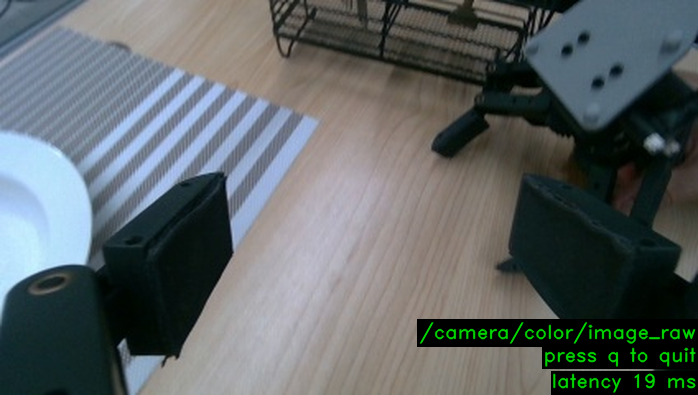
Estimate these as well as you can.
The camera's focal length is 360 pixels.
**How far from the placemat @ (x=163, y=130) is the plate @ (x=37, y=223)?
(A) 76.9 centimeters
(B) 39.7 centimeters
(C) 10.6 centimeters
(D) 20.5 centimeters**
(C) 10.6 centimeters

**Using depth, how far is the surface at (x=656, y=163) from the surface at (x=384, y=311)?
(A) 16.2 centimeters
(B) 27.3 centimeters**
(A) 16.2 centimeters

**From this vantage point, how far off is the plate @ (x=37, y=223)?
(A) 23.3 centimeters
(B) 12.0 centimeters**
(A) 23.3 centimeters

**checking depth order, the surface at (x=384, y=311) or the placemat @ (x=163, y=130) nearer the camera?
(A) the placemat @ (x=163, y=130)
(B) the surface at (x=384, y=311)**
(B) the surface at (x=384, y=311)

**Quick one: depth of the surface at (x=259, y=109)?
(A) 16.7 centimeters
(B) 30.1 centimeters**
(B) 30.1 centimeters

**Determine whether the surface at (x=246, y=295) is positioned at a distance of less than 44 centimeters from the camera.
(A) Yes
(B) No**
(A) Yes

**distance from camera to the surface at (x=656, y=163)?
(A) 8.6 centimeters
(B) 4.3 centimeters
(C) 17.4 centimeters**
(C) 17.4 centimeters

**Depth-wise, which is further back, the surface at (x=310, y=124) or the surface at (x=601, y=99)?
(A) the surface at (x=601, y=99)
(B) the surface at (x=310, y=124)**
(B) the surface at (x=310, y=124)

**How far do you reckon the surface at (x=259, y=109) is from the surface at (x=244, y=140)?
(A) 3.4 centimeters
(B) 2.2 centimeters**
(A) 3.4 centimeters

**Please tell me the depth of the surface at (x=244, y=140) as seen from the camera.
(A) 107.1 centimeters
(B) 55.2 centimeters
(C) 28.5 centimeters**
(C) 28.5 centimeters

